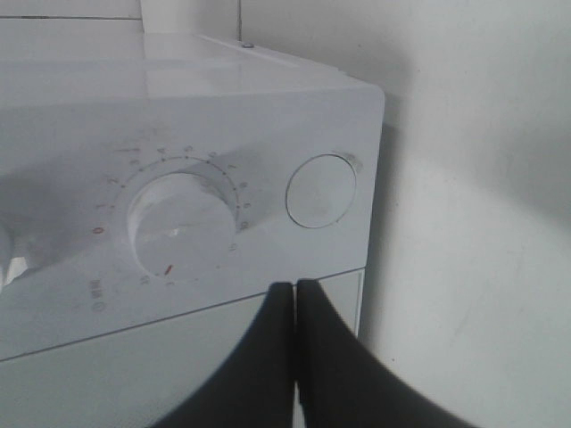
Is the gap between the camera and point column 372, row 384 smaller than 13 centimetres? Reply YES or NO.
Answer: YES
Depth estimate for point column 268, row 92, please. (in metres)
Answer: Close to 0.172 metres.
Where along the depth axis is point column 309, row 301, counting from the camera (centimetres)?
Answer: Estimated at 10.3 centimetres.
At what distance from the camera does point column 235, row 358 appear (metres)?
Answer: About 0.079 metres.
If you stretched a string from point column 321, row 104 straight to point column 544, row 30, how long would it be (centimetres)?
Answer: Estimated: 7.9 centimetres.
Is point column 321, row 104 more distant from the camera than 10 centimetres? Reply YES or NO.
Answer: YES
